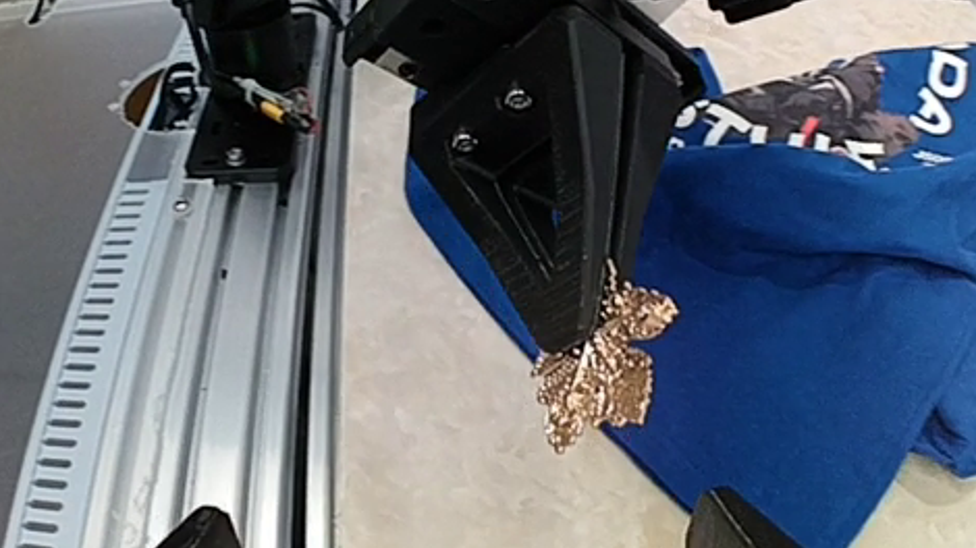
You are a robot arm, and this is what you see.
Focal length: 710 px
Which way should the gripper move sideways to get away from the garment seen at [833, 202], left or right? left
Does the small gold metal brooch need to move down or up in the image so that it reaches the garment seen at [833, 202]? up
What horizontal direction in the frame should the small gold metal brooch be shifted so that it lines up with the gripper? left
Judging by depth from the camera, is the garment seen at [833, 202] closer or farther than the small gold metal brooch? farther
